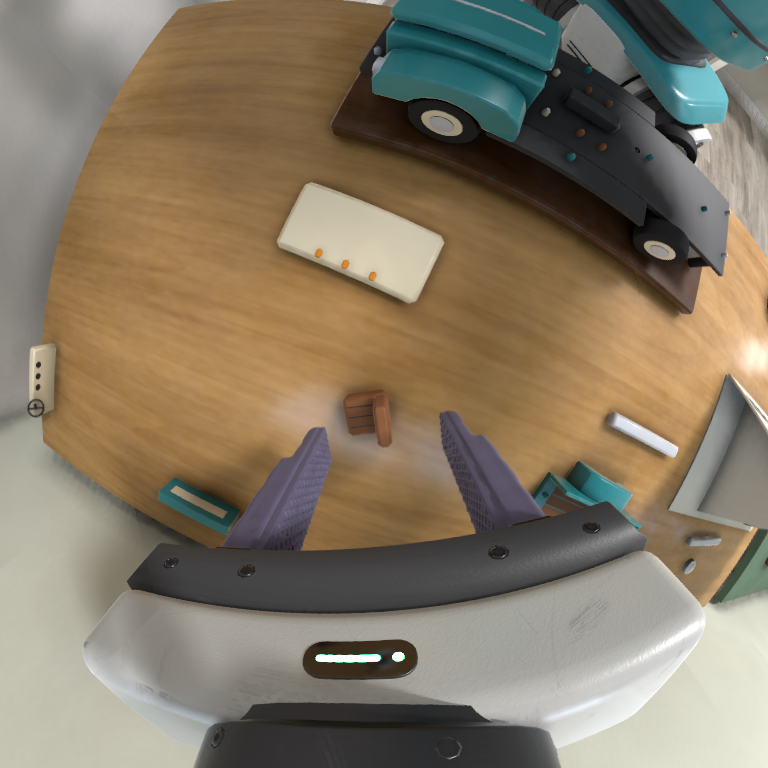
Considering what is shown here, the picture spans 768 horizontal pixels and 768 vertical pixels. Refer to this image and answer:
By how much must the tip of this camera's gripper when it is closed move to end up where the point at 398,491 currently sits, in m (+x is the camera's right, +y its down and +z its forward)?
(0.013, 0.062, 0.077)

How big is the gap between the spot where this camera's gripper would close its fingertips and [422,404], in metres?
0.069

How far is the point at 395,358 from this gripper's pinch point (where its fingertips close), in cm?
7.5

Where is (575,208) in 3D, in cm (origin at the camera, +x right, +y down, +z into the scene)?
(15.5, -14.2, 21.0)

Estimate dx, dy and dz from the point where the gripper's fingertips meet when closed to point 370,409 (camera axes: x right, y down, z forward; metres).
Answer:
(-0.011, -0.014, 0.044)

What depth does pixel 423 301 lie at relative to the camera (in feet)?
0.813

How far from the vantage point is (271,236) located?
0.236 metres

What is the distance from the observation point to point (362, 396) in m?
0.249

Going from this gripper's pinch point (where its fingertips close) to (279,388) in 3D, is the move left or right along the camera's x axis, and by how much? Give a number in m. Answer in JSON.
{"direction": "left", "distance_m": 0.086}

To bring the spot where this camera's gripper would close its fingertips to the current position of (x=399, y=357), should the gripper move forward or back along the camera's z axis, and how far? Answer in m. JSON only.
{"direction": "forward", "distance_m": 0.052}

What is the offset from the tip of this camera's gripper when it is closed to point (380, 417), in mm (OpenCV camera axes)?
(-3, -11, 12)

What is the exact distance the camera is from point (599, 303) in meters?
0.246

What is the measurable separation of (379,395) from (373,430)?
0.030 metres

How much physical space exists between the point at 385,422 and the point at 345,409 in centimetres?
4.5

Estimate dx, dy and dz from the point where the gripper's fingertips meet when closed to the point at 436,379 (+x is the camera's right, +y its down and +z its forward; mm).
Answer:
(41, -37, 55)

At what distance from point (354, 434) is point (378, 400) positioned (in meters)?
0.043

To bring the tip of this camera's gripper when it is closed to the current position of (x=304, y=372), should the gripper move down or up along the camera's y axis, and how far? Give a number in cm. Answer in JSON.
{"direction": "up", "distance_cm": 4.3}

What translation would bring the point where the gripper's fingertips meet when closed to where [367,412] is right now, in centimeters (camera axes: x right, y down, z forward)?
(-1.3, -1.2, 4.5)

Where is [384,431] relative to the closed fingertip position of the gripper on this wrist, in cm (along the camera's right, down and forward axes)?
(0.0, -0.2, 1.4)

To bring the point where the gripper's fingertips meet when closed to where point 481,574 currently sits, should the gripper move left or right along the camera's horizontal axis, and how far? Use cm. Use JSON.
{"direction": "right", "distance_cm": 2.0}
